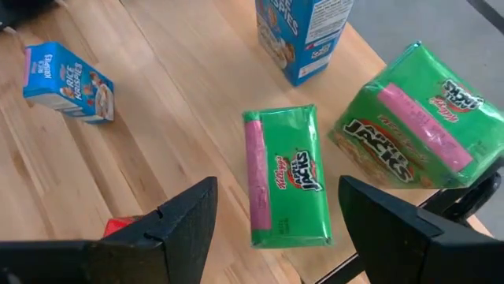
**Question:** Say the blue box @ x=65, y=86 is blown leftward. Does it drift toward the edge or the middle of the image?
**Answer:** The edge.

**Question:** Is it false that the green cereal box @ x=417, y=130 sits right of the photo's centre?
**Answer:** No.

